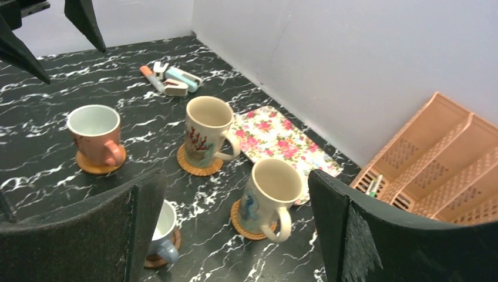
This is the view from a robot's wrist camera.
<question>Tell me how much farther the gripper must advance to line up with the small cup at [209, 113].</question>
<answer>0.313 metres</answer>
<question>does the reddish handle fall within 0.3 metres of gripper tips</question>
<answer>no</answer>
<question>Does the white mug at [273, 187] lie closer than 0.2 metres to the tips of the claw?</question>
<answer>no</answer>
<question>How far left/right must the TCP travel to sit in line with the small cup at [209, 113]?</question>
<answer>0.071 metres to the left</answer>
